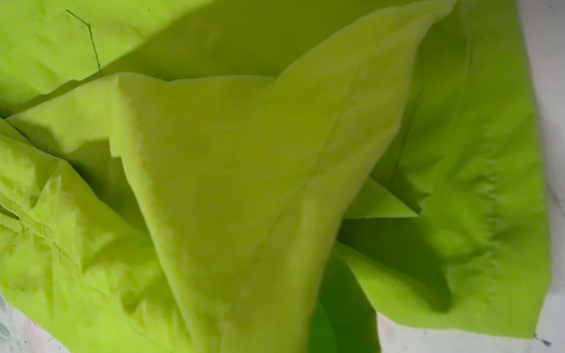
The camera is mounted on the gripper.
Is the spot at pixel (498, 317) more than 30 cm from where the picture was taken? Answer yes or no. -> No
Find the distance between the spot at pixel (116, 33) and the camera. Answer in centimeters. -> 27.2 cm
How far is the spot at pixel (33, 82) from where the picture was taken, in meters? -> 0.326 m
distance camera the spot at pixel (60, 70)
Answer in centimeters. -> 30.8 cm
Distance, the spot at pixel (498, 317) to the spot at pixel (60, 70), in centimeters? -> 31.9 cm
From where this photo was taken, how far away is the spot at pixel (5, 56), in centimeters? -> 33.9 cm
